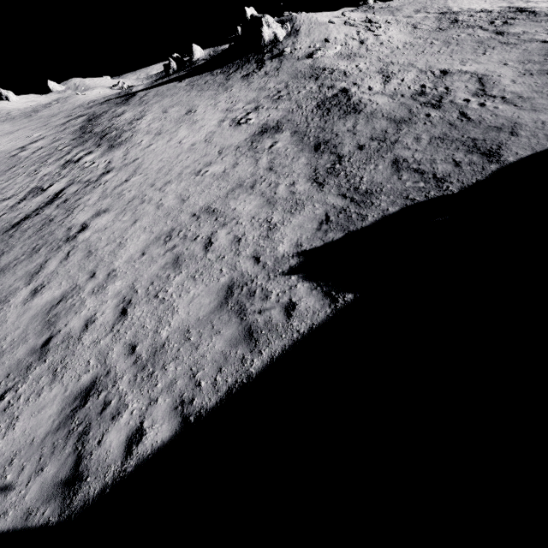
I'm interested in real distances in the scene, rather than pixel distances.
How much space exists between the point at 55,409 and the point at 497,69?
80.3 feet

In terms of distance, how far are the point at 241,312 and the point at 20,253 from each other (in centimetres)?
1059

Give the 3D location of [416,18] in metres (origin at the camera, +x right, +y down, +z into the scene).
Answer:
(14.51, -26.02, 27.89)

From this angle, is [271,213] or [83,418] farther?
[271,213]

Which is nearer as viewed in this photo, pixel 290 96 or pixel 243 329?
pixel 243 329

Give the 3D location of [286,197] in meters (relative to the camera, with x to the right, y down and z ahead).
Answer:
(0.48, -2.97, 10.60)

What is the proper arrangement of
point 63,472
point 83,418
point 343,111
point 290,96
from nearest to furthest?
point 63,472 → point 83,418 → point 343,111 → point 290,96

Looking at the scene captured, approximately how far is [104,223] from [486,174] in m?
14.4

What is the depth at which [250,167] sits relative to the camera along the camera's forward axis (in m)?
12.9

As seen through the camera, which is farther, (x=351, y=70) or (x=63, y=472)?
(x=351, y=70)

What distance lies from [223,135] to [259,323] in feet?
45.0

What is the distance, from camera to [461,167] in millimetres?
9445

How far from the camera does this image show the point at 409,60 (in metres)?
19.7

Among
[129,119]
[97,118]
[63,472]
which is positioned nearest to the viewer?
[63,472]

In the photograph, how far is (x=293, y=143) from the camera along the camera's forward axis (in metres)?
13.9

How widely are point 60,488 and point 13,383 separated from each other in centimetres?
354

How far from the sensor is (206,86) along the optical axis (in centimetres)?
2495

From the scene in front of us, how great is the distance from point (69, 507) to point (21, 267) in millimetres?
9557

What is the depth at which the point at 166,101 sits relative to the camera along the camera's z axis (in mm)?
24172

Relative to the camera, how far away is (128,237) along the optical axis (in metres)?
10.6

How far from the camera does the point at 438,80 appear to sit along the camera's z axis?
16094mm

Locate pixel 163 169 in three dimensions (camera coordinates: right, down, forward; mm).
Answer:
(-5868, -5551, 14500)

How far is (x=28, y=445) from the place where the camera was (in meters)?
5.67
